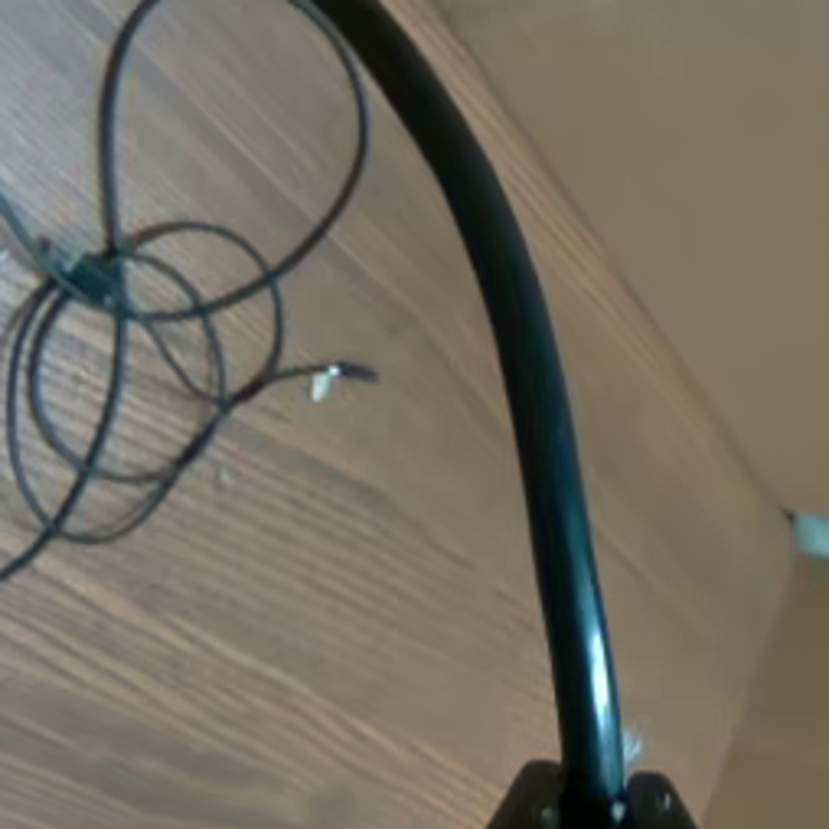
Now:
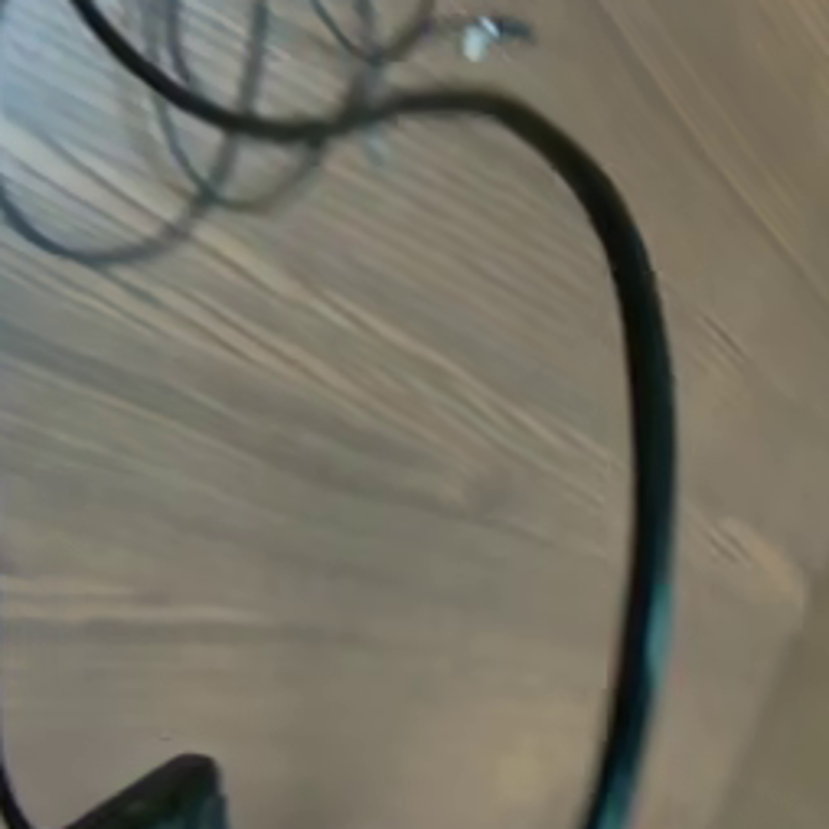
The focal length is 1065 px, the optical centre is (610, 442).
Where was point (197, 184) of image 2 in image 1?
[44, 519]
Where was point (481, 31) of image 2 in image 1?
[327, 374]
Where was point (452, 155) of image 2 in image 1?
[296, 482]
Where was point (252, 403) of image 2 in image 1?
[83, 728]
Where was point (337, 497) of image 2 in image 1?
[167, 822]
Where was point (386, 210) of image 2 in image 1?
[231, 536]
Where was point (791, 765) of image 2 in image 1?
out of view
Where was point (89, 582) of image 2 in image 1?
out of view
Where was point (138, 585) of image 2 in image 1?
out of view
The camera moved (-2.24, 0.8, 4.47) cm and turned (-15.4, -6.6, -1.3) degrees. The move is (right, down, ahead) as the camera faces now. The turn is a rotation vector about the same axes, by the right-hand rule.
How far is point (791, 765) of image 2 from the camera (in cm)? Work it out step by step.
Same point in image 1: out of view, so can't triangulate
Depth ≈ 104.4 cm
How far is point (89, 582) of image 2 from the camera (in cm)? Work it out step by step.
Same point in image 1: out of view, so can't triangulate
Depth ≈ 46.5 cm
